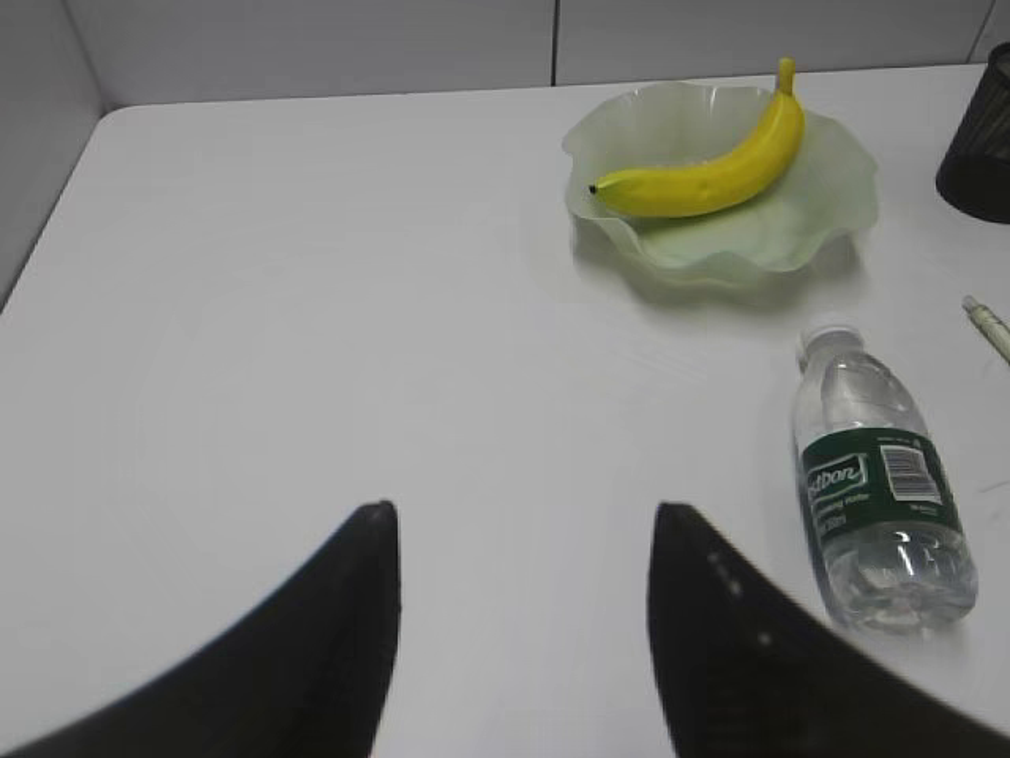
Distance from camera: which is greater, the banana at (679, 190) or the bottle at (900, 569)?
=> The banana
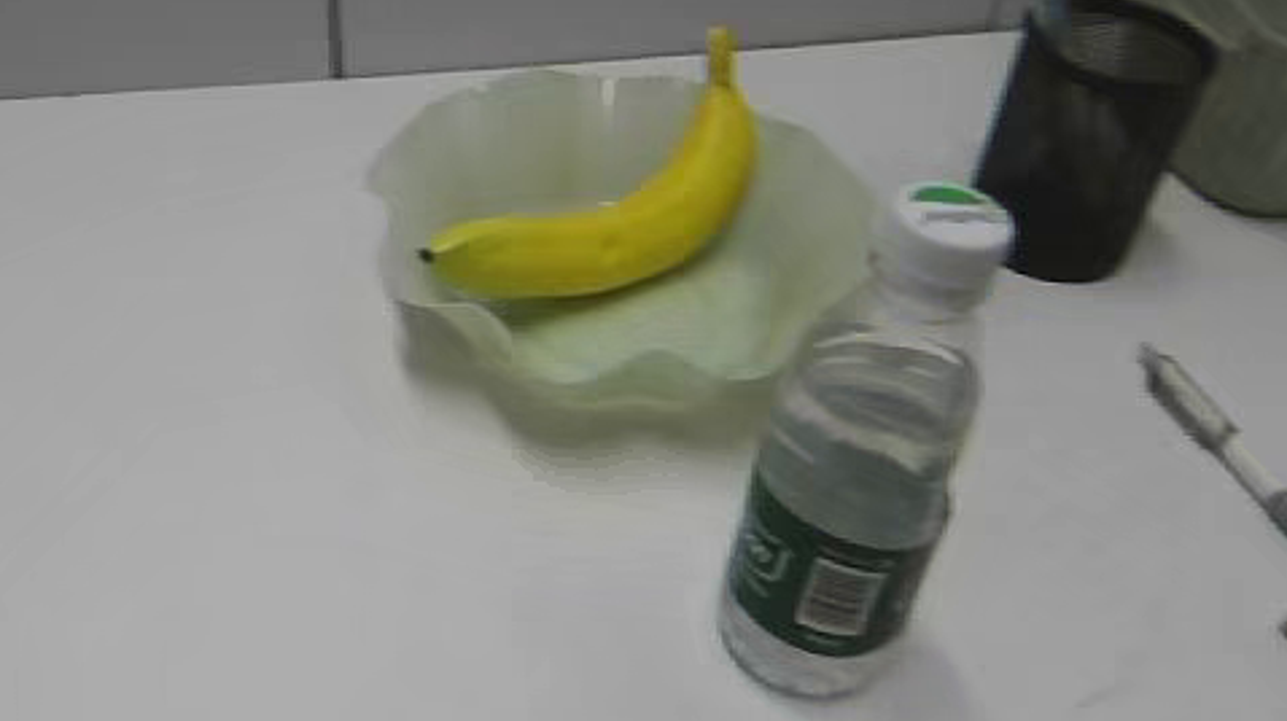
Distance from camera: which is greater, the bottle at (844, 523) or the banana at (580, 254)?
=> The banana
